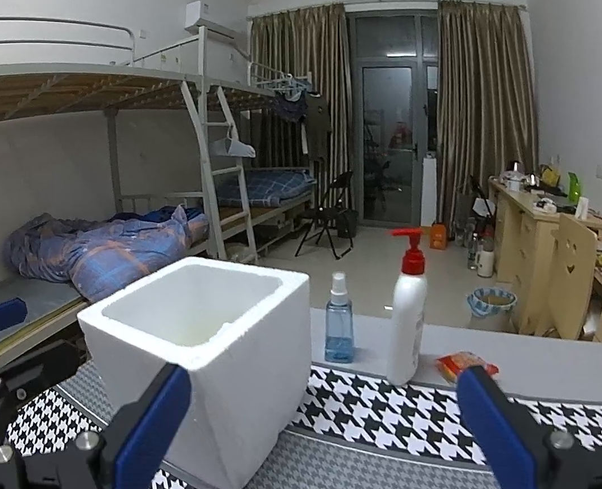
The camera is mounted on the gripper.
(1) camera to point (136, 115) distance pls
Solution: 2599 mm
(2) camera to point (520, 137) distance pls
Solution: 3016 mm
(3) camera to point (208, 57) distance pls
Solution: 3320 mm
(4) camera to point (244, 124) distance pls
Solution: 4080 mm
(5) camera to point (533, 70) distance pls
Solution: 2784 mm
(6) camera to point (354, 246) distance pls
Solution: 3418 mm
